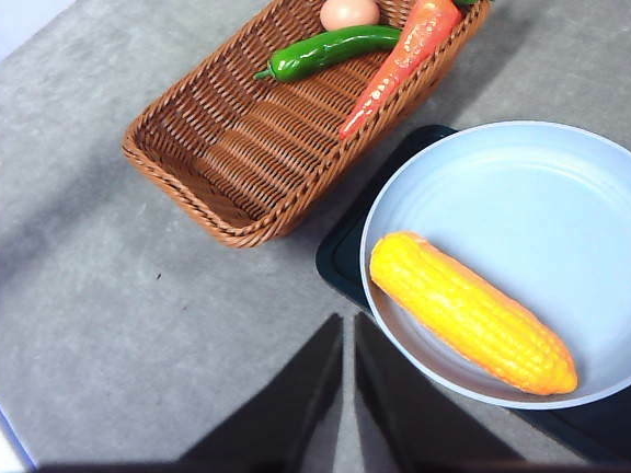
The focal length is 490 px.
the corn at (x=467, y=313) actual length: 14 centimetres.
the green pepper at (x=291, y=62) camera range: 45 centimetres.
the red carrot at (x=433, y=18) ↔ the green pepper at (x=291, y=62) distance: 14 centimetres.
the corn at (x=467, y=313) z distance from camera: 28 centimetres.
